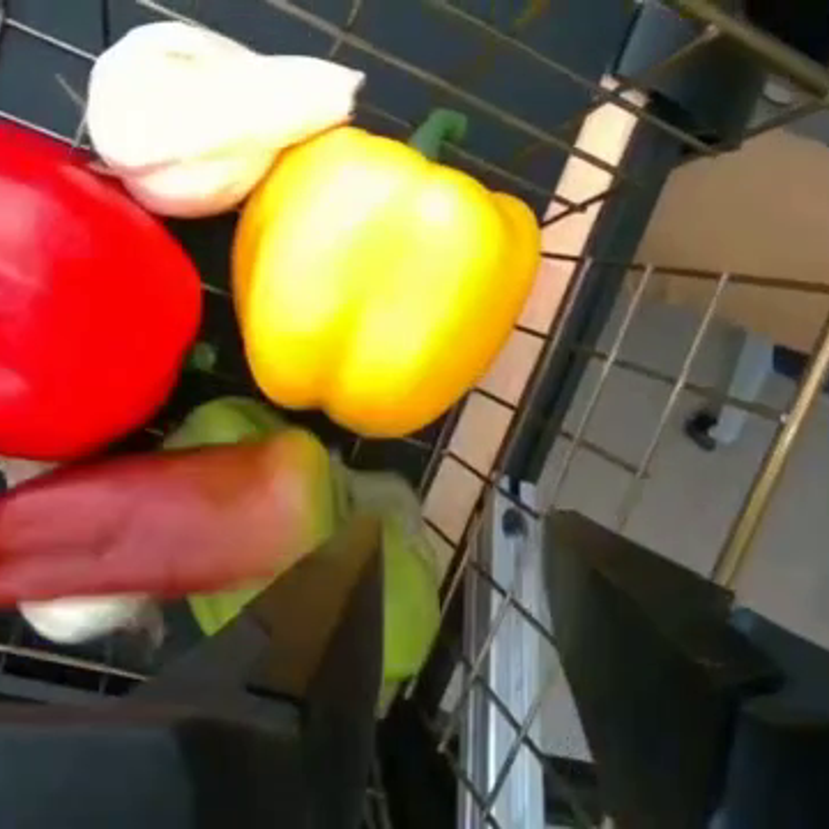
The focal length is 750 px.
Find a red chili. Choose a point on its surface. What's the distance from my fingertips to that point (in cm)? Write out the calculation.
Where the fingertips would meet: at (459, 553), depth ≈ 11.0 cm
Red chili: at (97, 528), depth ≈ 18.3 cm
Forward = object depth - fingertip depth = 18.3 - 11.0 = 7.3 cm
Right of the fingertips ≈ -8.2 cm
Down from the fingertips ≈ 0.7 cm
Straight-line distance = √(forward² + right² + down²) = √(7.3² + (-8.2)² + 0.7²) = 11.0 cm
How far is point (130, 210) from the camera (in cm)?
17.5
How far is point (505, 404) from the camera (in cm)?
25.4
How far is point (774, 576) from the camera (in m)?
1.356
